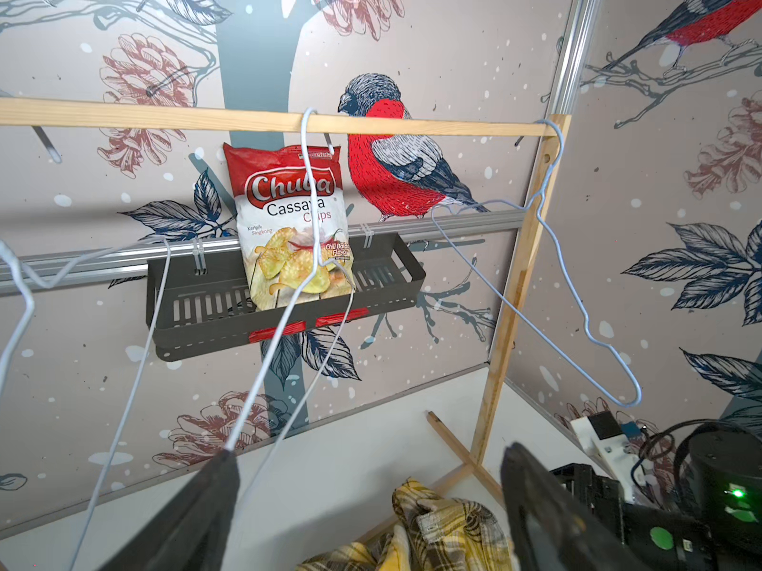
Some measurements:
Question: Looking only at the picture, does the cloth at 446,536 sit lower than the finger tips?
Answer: Yes.

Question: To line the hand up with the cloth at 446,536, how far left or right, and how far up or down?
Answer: Right 10.2 centimeters; down 35.4 centimeters.

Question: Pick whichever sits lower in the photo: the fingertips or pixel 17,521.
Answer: Pixel 17,521.

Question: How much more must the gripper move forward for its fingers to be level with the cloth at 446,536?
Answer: ~15.5 centimeters.

